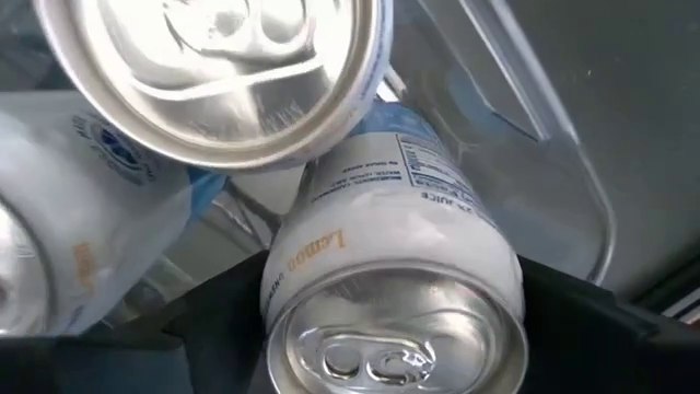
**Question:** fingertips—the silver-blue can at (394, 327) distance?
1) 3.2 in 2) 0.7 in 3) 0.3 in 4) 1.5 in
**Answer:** 4

